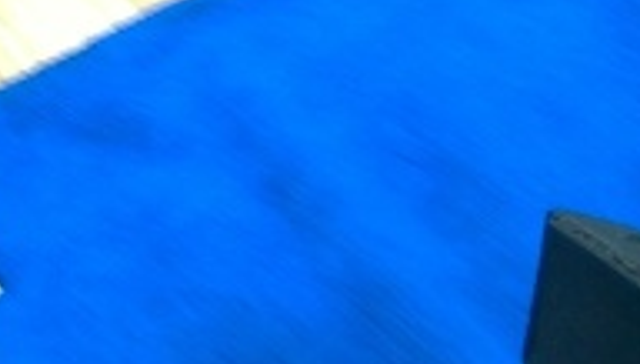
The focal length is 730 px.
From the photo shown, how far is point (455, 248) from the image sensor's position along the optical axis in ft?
0.559

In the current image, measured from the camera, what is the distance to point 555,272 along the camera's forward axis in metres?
0.096

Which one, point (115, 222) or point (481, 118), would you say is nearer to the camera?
point (115, 222)

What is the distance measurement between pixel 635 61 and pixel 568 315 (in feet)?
0.439

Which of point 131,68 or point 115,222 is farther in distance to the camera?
point 131,68

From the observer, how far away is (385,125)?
0.188 meters

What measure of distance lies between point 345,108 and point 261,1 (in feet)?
0.145

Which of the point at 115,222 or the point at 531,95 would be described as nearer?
the point at 115,222

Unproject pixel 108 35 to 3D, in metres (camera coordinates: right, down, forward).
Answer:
(-0.059, -0.041, 0.195)

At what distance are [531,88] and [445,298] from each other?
67 mm

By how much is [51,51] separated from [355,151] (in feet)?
0.287

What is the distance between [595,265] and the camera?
0.290 feet

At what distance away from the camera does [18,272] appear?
0.154 metres

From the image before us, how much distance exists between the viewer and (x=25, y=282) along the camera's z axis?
0.500ft

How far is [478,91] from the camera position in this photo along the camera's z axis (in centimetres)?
19.8

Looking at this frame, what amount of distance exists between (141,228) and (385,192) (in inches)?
2.29

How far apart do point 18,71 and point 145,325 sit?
0.272ft

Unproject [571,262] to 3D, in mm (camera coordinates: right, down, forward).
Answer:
(29, 10, 92)

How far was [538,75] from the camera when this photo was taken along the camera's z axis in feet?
0.666

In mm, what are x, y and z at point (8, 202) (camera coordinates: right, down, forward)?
(-74, 5, 163)

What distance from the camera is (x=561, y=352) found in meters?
0.095
